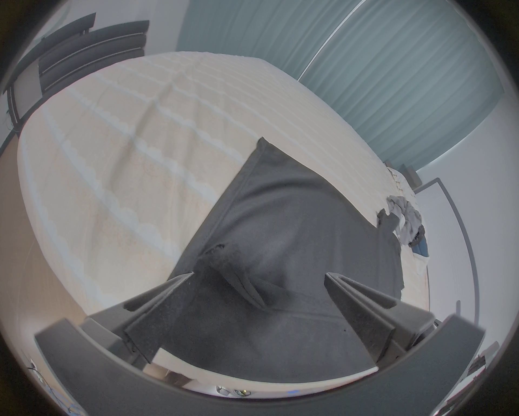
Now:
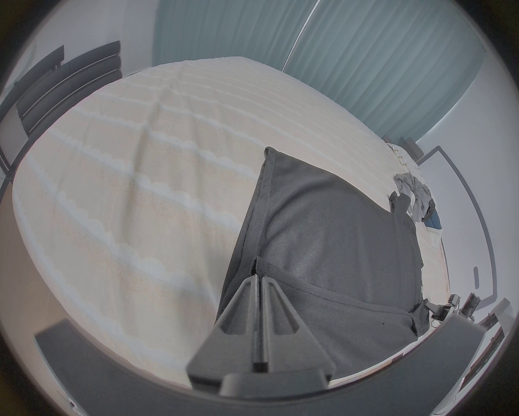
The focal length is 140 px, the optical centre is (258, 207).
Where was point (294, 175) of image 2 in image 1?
[281, 168]
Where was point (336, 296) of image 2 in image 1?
[301, 290]
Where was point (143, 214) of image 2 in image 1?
[132, 171]
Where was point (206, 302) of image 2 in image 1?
[166, 260]
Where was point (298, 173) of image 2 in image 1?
[285, 167]
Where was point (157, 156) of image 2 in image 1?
[158, 127]
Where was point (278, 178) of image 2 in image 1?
[263, 166]
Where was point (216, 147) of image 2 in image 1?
[213, 130]
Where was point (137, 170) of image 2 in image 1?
[138, 135]
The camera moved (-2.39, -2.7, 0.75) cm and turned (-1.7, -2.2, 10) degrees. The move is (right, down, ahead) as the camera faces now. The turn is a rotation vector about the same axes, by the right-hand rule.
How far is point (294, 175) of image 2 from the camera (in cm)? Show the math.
Match in image 1: (281, 168)
Lens distortion: small
Without the rotation = (281, 168) rotated by (1.7, 2.2, -10) degrees = (279, 159)
Shift in y = 159 - 175 = -16 px
Pixels from centre = 159 - 207 = -48 px
Depth = (focal length * move down - pixels from centre * move ahead) / shift = (140 * (-2.7) - (-48) * 0.75) / (-16) = (-378 - (-36)) / (-16) = -342 / (-16) = 21.4 cm
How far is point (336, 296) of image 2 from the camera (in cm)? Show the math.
Match in image 1: (301, 290)
Lens distortion: too large to triangulate
Estimated depth ~ 14.4 cm
